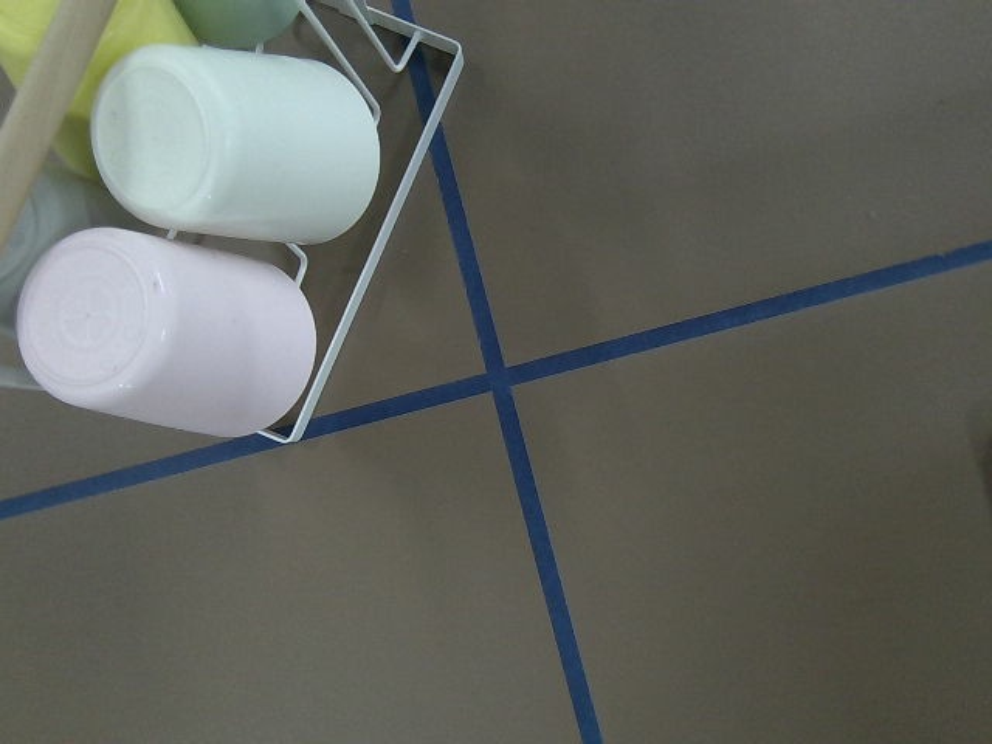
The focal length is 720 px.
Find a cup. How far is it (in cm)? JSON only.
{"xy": [228, 143], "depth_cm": 23.1}
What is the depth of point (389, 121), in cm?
38.8
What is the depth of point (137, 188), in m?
0.236
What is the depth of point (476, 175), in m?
0.383
